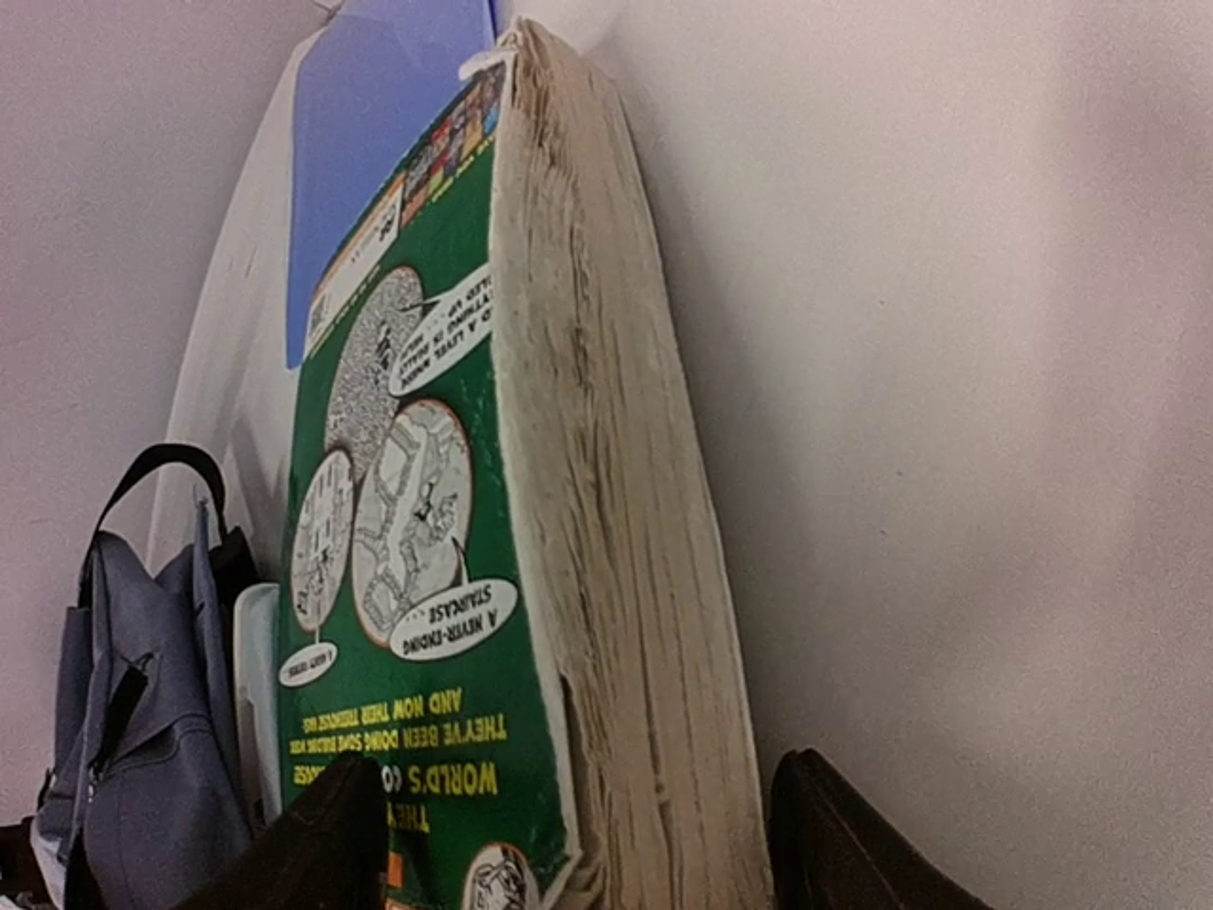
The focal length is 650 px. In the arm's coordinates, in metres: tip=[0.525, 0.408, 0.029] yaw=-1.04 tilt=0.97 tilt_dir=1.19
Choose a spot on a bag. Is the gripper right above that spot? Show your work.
Bag: pixel (141, 819)
Where the gripper would land: (607, 782)
Error right in the image ≈ -0.180 m
Error up in the image ≈ -0.056 m
Image right, in the arm's axes = (cos(yaw), sin(yaw)) = (cos(-1.04), sin(-1.04)) = (0.506, -0.862)
Image up, in the arm's axes = (-sin(yaw), cos(yaw)) = (0.862, 0.506)
Move = error right * image right + error up * image up = -0.180 * (0.506, -0.862) + (-0.056) * (0.862, 0.506) = (-0.139, 0.127) m
New position = tip + move = (0.525, 0.408) + (-0.139, 0.127) = (0.386, 0.535) m
Distance to move = sqrt((-0.139)^2 + 0.127^2) = 0.188 m
Lined up (within 0.02 m)? 0.188 >= 0.02, so no
